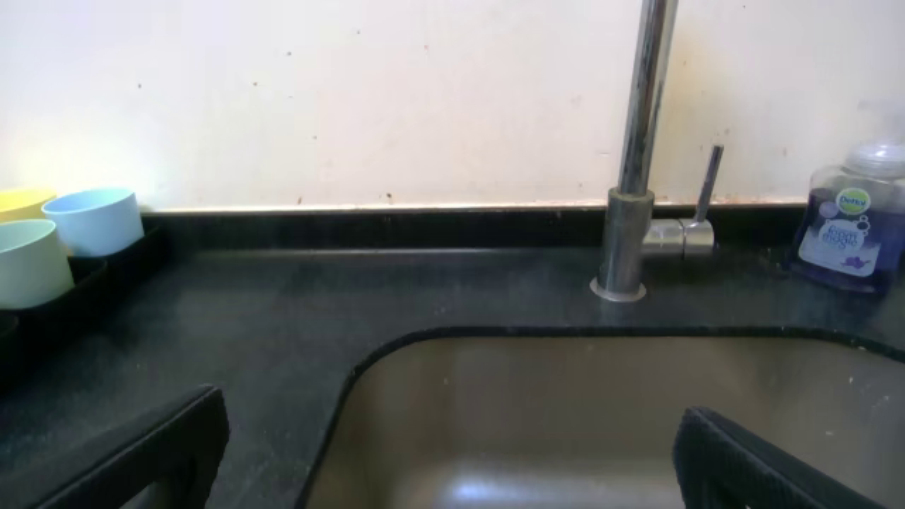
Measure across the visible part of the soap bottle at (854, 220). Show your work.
Real size ~ 12.8 cm
Edge pixels: (837, 285), (878, 137)
Apparent size = sqrt((878 - 837)**2 + (285 - 137)**2) = 154 px
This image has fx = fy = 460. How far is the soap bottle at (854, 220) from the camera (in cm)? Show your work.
Distance = focal length * real size / apparent size = 460 * 12.8 / 154 = 38.2 cm
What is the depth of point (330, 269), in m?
0.476
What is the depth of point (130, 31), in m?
0.445
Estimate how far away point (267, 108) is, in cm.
47.0
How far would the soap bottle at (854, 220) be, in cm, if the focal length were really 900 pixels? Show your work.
Distance = focal length * real size / apparent size = 900 * 12.8 / 154 = 74.8 cm
